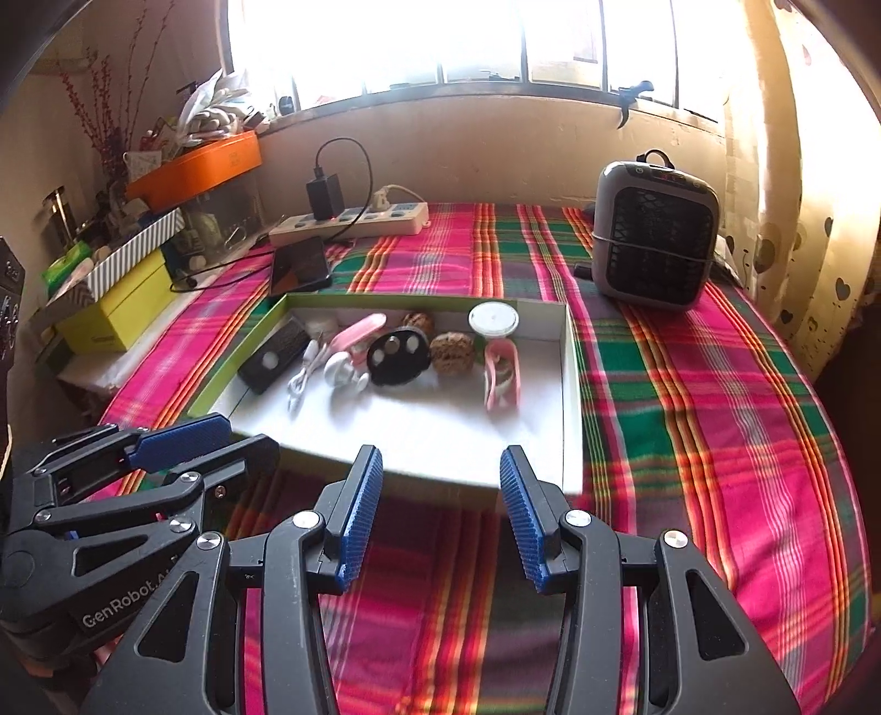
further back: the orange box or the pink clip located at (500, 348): orange box
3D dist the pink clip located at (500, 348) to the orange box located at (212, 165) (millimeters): 539
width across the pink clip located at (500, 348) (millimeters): 22
